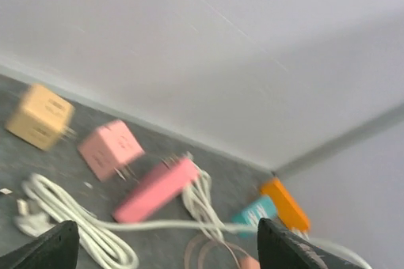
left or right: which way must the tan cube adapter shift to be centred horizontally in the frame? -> Right.
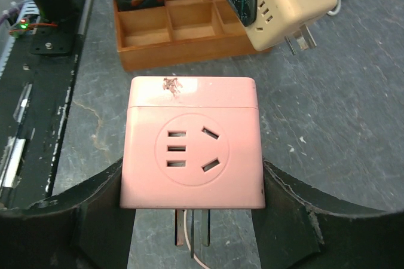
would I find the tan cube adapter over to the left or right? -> Right.
